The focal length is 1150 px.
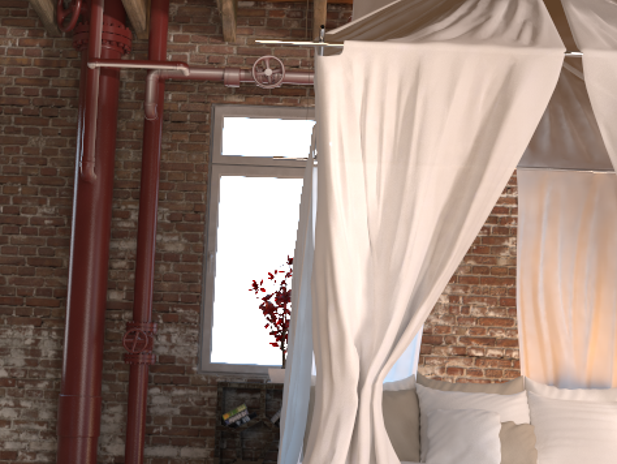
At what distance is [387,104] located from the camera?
4.07 m

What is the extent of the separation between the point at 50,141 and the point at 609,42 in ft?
14.5

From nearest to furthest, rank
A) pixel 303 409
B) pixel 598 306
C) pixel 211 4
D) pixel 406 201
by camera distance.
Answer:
pixel 406 201
pixel 303 409
pixel 598 306
pixel 211 4

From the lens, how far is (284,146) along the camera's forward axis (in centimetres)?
771

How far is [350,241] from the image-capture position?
157 inches

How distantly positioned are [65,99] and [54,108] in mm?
98

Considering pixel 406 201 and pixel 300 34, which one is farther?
pixel 300 34

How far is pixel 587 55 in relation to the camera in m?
4.07

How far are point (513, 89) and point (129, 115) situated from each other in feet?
13.4

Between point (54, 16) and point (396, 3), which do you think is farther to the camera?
point (54, 16)

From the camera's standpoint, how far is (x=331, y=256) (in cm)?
396

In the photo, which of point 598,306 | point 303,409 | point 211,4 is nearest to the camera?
point 303,409

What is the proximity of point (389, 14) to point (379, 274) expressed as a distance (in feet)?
3.29

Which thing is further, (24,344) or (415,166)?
(24,344)

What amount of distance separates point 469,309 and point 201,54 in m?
2.45

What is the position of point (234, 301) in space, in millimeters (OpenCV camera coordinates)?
(-484, 462, 7580)

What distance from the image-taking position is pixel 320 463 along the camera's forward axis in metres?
3.90

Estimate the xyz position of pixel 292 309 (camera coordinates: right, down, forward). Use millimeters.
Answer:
(-83, 407, 6002)

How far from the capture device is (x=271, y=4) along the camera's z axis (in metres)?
7.73

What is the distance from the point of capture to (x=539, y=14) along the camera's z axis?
4.35 metres

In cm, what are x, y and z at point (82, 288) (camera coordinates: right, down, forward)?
(-142, 36, 718)

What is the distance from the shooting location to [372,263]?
160 inches

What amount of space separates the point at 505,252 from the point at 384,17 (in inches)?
137
